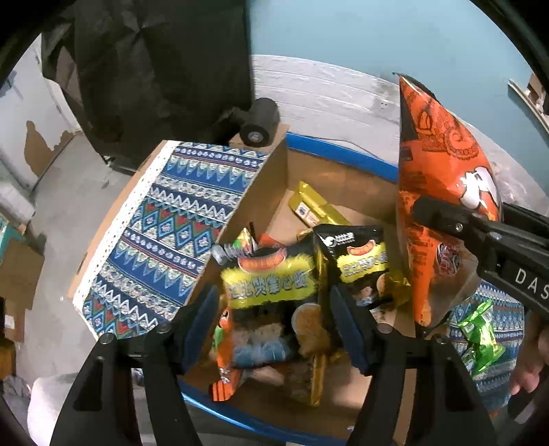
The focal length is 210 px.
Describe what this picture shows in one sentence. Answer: A black gripper holds an orange packet at the side of an open box containing several colourful packets, with a blue patterned covering on the surface around it.
Say the depth of the point at column 171, row 233. [centimeters] Answer: 31.3
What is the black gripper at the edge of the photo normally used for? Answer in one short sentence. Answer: It is used for grasping and moving objects.
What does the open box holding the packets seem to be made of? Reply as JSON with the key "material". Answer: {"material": "cardboard"}
